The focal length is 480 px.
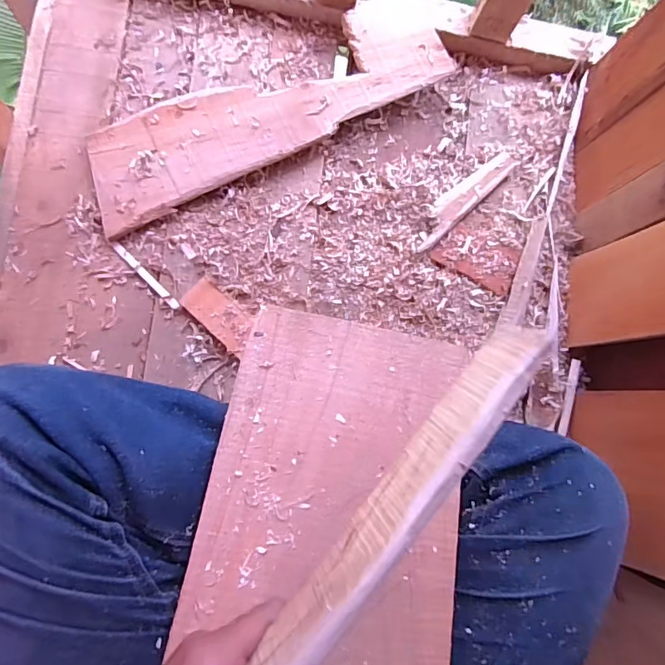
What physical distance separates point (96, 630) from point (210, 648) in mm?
151

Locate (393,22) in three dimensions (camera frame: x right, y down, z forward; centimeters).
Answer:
(7.7, -39.0, 60.6)

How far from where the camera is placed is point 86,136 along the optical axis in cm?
56.5

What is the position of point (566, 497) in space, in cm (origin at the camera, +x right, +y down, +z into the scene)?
(18.9, 13.3, 38.9)

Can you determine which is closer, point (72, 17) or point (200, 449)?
point (200, 449)

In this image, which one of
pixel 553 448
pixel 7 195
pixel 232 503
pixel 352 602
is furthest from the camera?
pixel 7 195

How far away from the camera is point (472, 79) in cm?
65.0

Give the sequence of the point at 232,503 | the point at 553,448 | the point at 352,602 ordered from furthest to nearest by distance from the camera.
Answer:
the point at 553,448, the point at 232,503, the point at 352,602

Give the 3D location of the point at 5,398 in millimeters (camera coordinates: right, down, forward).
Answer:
(-213, 43, 313)

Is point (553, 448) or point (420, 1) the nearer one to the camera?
point (553, 448)

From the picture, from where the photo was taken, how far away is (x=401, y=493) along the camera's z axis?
0.220 metres

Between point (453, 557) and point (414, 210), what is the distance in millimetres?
409

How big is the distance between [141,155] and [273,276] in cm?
20.7

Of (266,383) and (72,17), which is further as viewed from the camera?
(72,17)

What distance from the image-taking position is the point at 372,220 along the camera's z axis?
2.006ft

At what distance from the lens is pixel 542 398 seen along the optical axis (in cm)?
58.2

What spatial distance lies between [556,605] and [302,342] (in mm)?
290

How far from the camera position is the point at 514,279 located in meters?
0.603

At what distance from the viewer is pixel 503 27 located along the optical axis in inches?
23.61

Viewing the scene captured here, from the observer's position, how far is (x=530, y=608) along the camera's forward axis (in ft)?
1.231

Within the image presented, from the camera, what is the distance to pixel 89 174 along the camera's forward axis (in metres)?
0.577

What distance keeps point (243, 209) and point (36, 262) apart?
248 millimetres

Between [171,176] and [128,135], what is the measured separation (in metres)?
0.072
